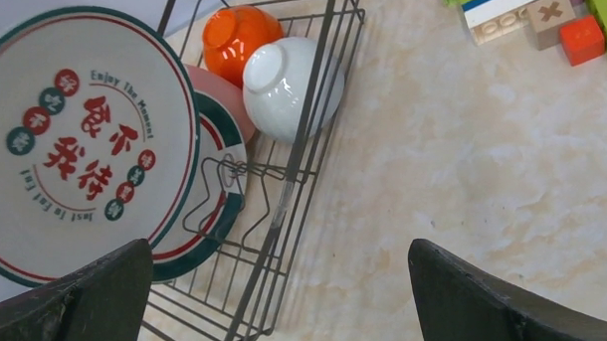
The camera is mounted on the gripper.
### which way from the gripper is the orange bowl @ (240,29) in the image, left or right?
left

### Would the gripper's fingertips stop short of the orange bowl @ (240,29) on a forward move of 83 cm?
no

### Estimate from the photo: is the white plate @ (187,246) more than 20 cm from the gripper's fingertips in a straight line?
yes

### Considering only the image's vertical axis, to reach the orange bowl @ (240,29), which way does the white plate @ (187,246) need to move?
up

